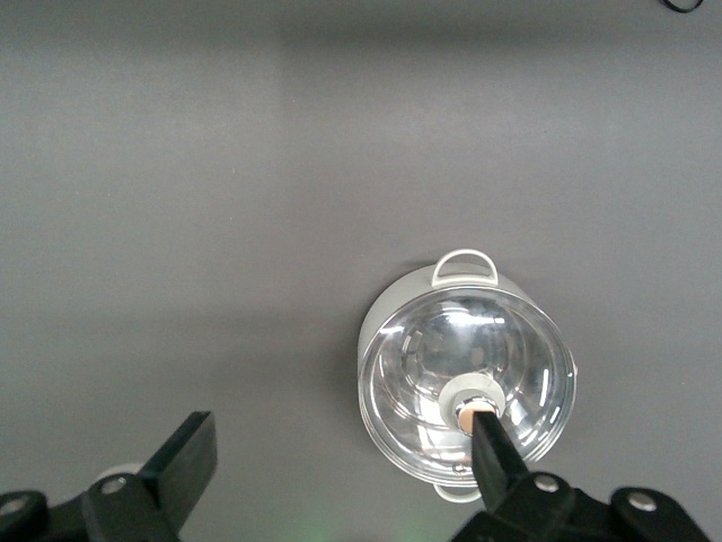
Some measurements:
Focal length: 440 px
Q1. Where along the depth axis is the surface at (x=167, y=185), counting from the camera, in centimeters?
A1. 57.1 centimeters

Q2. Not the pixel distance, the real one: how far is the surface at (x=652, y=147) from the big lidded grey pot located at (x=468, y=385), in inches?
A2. 15.5 inches

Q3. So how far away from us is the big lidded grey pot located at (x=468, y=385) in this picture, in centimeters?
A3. 44.6 centimeters

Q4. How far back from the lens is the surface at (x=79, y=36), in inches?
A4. 21.1 inches

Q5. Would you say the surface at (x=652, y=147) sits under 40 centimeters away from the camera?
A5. no

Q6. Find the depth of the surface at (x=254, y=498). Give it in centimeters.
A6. 66.4 centimeters

